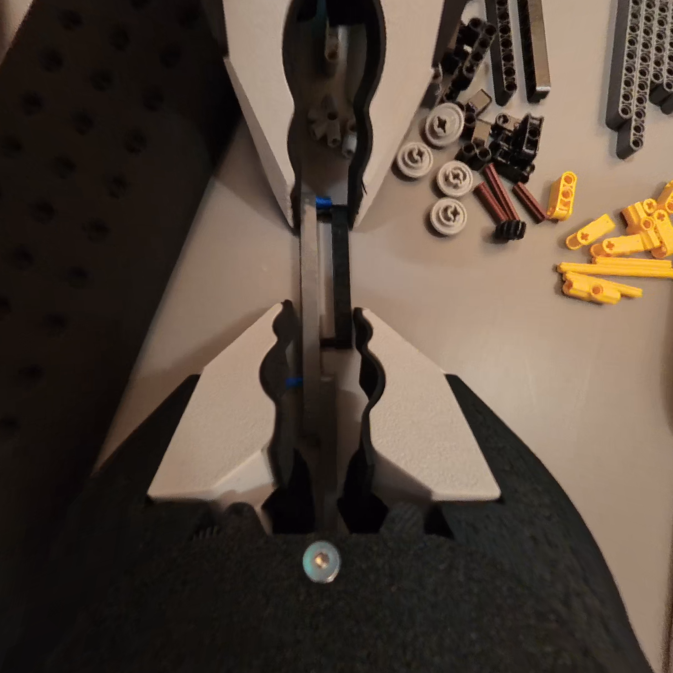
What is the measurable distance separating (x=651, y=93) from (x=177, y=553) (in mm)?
289

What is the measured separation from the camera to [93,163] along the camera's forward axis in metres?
0.135

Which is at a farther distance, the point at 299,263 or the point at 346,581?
the point at 299,263

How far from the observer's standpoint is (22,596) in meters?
0.121

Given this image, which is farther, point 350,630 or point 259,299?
point 259,299

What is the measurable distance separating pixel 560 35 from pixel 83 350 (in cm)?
29.3

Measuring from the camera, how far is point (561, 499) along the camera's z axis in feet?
0.206

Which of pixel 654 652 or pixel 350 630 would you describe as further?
pixel 654 652

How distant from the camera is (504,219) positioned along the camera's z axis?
0.164m

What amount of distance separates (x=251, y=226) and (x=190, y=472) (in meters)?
0.125

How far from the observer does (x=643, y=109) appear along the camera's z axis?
172 millimetres

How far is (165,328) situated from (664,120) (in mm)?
288

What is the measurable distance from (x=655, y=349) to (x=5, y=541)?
30.5 cm

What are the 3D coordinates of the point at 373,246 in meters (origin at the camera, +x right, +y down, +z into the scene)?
(0.018, -0.046, 0.162)

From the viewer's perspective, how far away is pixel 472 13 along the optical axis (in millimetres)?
181

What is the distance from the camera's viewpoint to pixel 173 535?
5.5cm

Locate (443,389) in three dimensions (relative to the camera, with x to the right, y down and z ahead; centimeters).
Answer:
(3.0, 1.5, 8.9)

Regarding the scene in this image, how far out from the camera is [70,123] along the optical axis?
0.136 m

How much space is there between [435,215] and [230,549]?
16.1cm

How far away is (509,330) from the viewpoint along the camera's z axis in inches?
6.40

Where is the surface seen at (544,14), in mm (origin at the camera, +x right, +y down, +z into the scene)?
(115, -179, 184)
